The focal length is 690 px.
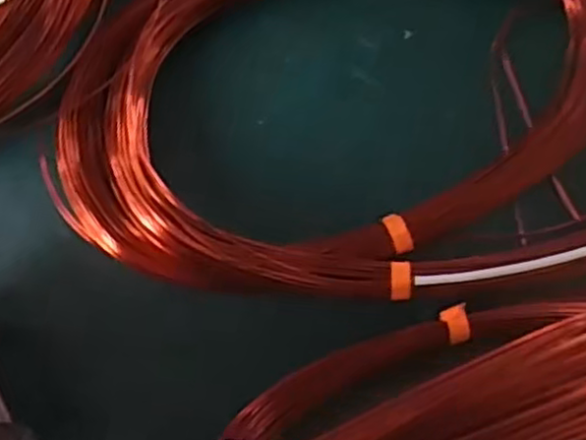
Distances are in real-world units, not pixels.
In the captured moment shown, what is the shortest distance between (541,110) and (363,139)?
0.213 feet

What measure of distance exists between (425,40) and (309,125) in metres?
0.054

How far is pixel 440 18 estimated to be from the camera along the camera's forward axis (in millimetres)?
264

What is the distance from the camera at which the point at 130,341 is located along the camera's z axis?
26.3 centimetres

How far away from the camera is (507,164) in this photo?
0.252 metres

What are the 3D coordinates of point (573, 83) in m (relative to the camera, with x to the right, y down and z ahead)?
(0.101, -0.049, 0.253)

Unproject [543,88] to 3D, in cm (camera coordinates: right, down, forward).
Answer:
(9.1, -4.8, 25.6)

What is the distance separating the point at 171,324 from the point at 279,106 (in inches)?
3.66

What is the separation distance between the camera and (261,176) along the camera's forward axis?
26.0cm

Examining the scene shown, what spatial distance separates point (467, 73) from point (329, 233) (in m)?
0.080

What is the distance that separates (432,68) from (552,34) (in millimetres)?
44

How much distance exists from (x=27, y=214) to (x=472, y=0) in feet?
0.609

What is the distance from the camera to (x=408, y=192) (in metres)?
0.256

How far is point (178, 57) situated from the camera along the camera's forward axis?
259mm

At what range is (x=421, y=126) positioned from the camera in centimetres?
26.1

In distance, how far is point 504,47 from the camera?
0.261m

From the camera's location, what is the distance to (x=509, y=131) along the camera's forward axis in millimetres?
256

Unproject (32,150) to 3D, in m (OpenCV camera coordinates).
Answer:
(-0.098, -0.026, 0.261)
